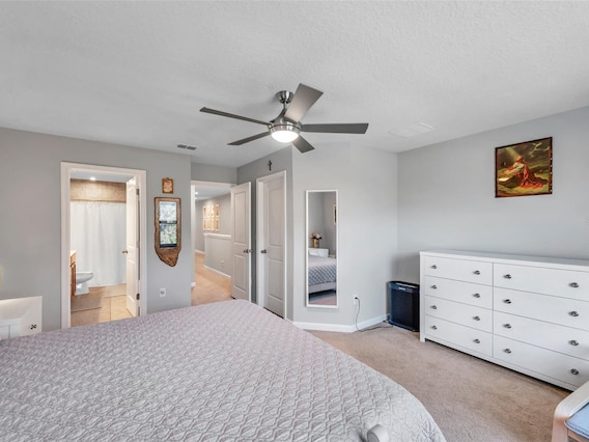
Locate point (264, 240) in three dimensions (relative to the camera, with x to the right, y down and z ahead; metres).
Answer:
(-0.49, 0.31, 4.43)

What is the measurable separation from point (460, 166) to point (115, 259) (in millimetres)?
6855

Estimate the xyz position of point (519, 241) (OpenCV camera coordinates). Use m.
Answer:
(2.42, 0.22, 2.98)

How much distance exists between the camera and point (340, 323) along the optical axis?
3.63m

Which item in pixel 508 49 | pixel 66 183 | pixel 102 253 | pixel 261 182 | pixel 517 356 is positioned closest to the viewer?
pixel 508 49

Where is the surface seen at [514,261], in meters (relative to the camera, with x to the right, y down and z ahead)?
(2.06, 0.38, 2.59)

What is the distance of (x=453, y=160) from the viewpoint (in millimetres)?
3499

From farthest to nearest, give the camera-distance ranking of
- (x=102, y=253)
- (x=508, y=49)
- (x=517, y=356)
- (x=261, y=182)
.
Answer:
(x=102, y=253) > (x=261, y=182) > (x=517, y=356) > (x=508, y=49)

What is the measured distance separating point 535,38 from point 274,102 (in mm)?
1734

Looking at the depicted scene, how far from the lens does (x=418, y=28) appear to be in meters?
1.51

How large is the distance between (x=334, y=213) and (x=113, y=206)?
522cm

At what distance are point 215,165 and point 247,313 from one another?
3.36 meters

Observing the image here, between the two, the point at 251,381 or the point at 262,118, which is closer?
the point at 251,381

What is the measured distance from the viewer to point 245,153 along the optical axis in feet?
13.4

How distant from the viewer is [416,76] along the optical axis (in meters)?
1.99

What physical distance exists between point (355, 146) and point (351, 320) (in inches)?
90.7

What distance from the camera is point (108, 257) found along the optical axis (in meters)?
6.01

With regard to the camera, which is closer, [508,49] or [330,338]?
[508,49]

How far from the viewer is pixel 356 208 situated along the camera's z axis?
12.1ft

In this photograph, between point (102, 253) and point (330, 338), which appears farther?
point (102, 253)

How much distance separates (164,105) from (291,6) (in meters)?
1.57

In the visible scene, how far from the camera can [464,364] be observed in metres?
2.78

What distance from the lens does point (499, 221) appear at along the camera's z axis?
3113mm
